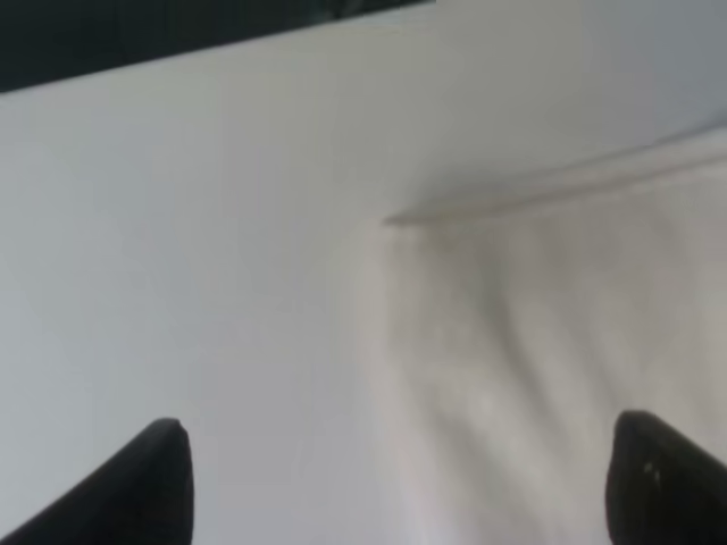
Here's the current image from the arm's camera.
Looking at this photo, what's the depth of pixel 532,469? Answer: Approximately 264mm.
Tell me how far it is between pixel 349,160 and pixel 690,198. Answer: It's about 141mm.
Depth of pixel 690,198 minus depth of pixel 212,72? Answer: Pixel 690,198 sits 54mm further back.
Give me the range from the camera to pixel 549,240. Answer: 263mm or so.
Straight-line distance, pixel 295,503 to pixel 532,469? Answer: My estimate is 90mm.
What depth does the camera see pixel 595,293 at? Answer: 265mm.
